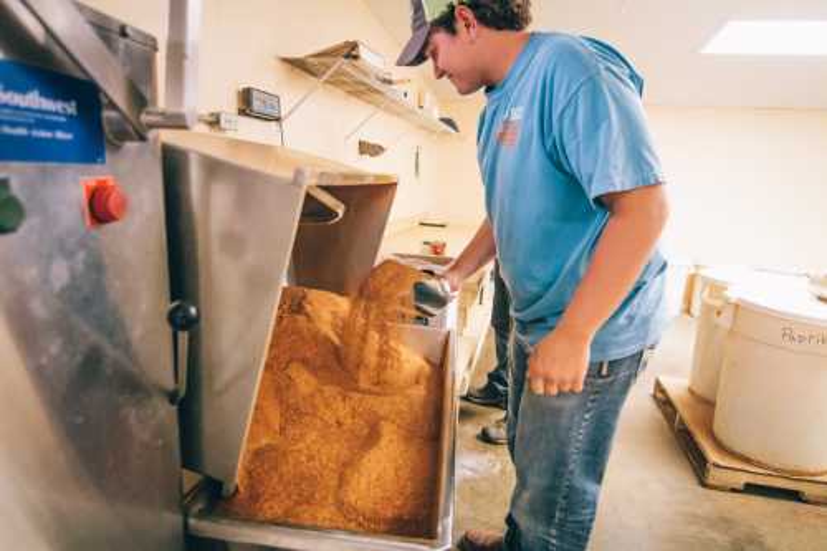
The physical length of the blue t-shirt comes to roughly 1.9 feet.
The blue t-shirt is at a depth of 3.2 feet.
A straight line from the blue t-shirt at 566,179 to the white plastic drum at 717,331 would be 5.7 feet long.
